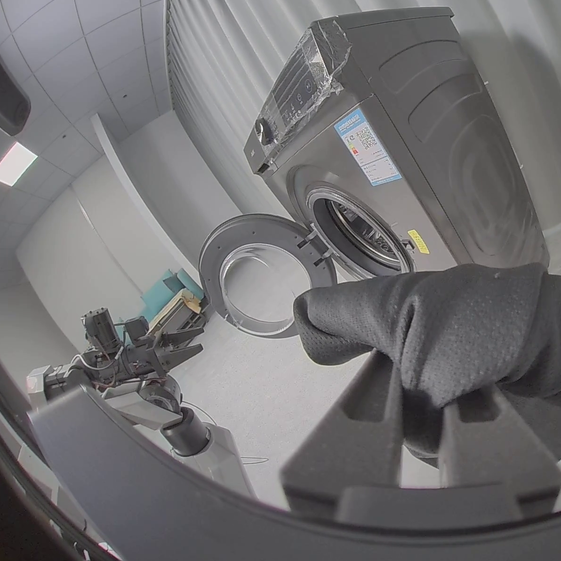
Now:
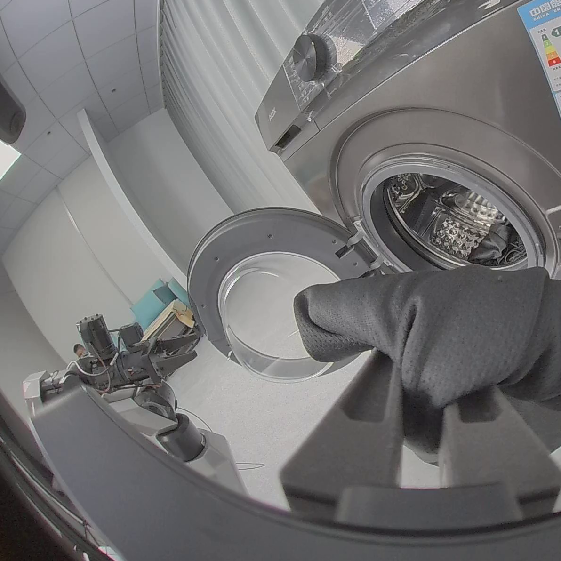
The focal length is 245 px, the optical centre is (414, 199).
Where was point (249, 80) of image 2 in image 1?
[246, 96]
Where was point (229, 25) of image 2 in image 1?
[228, 48]
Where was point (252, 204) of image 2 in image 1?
[254, 201]
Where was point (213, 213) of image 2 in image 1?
[219, 209]
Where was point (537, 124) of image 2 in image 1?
[361, 180]
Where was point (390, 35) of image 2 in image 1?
[293, 131]
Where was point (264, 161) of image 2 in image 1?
hidden
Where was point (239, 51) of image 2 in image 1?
[237, 71]
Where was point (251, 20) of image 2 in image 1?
[245, 48]
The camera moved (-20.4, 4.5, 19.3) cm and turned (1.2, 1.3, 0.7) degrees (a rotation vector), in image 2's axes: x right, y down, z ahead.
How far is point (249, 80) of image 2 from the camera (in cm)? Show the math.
In image 1: (246, 96)
Lens distortion: too large to triangulate
Estimated depth ~ 119.4 cm
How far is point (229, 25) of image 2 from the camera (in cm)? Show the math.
In image 1: (228, 48)
Lens distortion: too large to triangulate
Estimated depth ~ 98.8 cm
